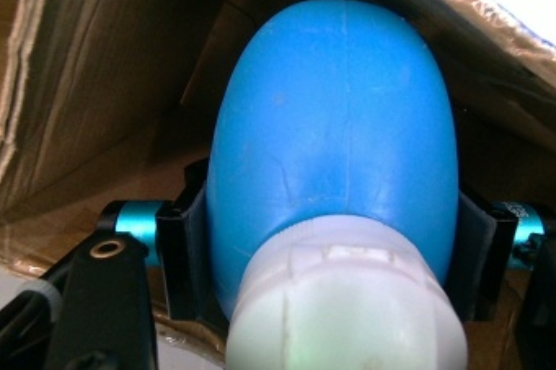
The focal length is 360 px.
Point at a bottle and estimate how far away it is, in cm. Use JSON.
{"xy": [333, 186], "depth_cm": 7.3}
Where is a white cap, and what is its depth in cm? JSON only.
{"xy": [344, 308], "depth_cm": 5.2}
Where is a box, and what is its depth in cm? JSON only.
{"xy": [88, 62], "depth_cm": 8.9}
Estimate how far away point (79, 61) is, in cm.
8.3
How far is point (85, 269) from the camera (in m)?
0.063
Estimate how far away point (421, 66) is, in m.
0.081
